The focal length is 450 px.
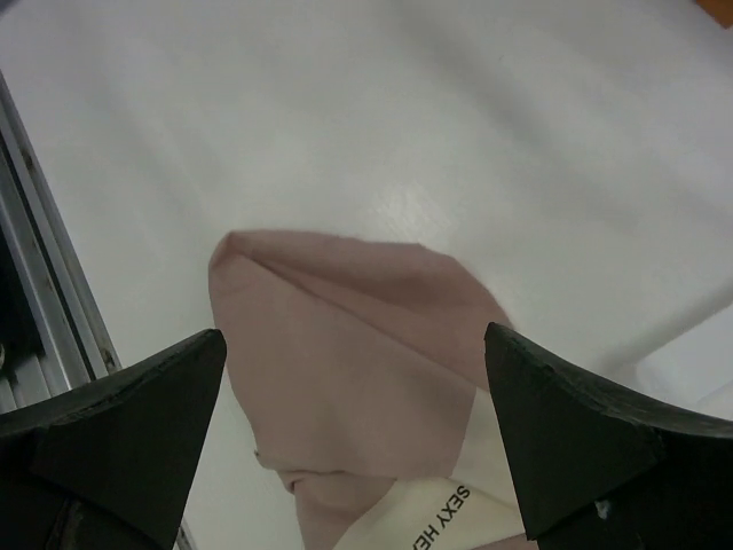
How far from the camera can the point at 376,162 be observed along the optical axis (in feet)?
1.033

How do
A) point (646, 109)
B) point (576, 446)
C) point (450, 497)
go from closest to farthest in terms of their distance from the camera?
point (576, 446)
point (450, 497)
point (646, 109)

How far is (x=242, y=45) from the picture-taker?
380 millimetres

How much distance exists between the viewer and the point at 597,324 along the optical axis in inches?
9.81

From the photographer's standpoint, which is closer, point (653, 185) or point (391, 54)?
point (653, 185)

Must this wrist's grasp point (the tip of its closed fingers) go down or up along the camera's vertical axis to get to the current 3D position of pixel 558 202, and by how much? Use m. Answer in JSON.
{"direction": "up", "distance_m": 0.065}

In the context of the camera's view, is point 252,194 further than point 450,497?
Yes

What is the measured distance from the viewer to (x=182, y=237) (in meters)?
0.344

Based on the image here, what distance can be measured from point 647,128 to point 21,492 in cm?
32.1

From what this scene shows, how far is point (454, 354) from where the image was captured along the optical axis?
0.266 meters

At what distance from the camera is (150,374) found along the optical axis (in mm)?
102

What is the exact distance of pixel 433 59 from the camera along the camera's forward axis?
32.3 cm

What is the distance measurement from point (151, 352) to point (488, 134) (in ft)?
0.918

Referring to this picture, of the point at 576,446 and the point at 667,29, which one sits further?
the point at 667,29

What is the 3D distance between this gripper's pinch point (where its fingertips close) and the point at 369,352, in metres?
0.135

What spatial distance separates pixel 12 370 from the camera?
1.125ft

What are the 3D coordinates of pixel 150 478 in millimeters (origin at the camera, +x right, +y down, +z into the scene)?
(-48, 44, 99)

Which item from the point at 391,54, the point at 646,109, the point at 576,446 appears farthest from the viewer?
the point at 391,54

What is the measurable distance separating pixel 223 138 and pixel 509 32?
22.6 centimetres

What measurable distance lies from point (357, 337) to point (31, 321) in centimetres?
26.2

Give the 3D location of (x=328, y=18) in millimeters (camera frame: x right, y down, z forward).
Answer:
(-33, -208, 360)

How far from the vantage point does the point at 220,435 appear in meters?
0.296

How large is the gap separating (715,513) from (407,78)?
0.321 meters

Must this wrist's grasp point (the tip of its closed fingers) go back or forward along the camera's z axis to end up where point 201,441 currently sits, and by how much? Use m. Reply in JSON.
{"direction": "back", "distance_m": 0.021}

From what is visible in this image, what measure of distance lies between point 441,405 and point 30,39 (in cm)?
54.7

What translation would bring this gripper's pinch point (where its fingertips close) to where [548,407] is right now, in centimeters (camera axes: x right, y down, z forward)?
(4.3, 0.8, -5.3)

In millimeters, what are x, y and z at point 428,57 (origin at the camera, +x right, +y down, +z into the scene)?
(43, -159, 324)
